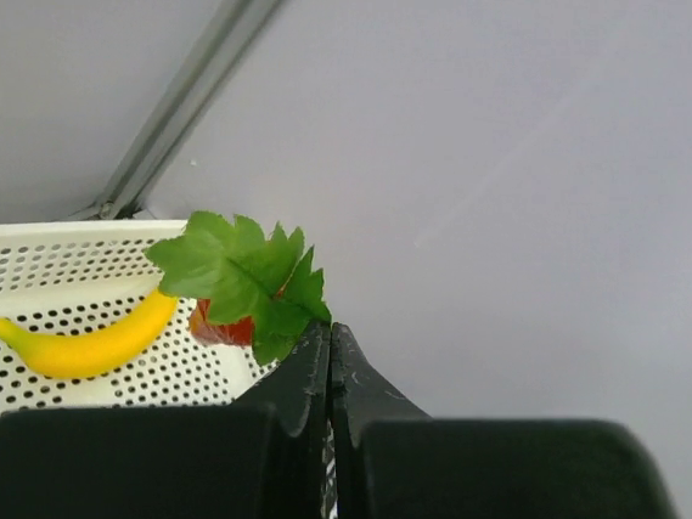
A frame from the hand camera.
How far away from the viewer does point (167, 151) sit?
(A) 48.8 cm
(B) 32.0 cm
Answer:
A
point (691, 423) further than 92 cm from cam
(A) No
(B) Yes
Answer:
A
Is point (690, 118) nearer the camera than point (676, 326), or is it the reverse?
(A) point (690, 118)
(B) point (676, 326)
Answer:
A
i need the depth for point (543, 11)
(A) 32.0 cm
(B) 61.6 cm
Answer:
A
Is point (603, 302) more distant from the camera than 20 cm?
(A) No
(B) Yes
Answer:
B
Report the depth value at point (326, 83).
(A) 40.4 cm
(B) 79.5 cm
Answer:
A
